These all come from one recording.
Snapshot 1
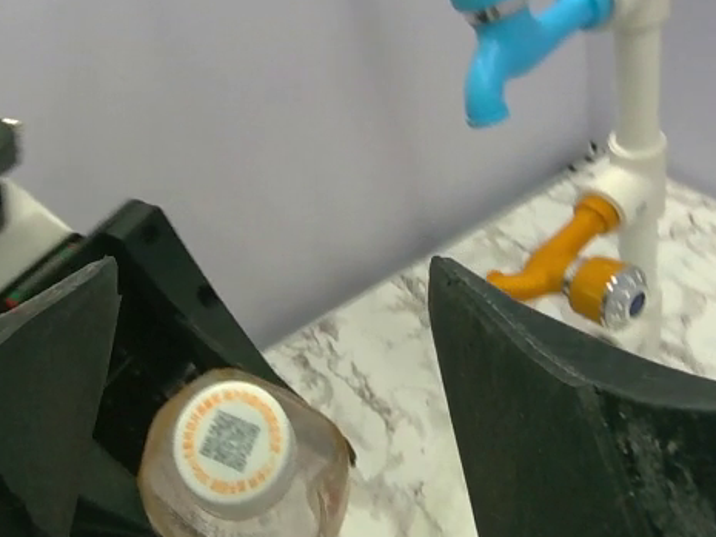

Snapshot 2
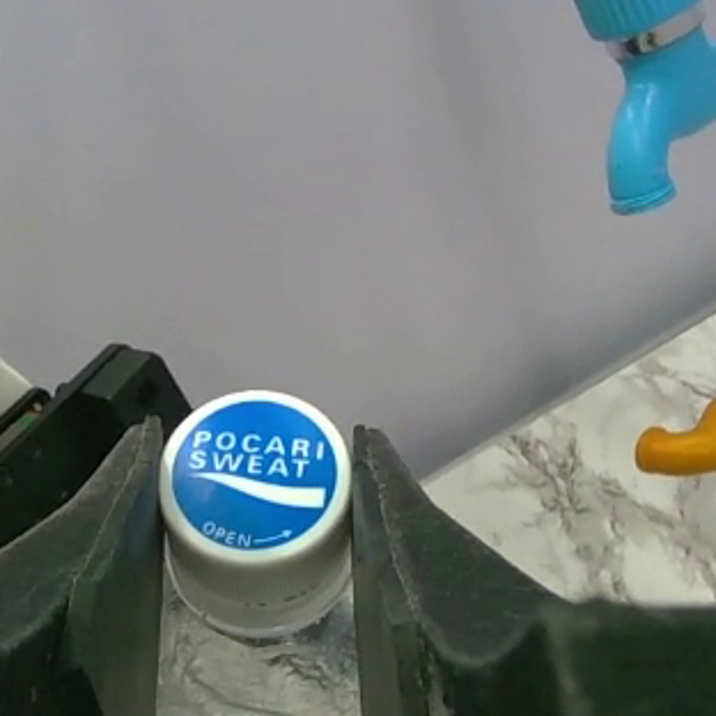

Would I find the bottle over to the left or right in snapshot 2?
Left.
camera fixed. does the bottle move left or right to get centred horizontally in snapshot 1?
Right.
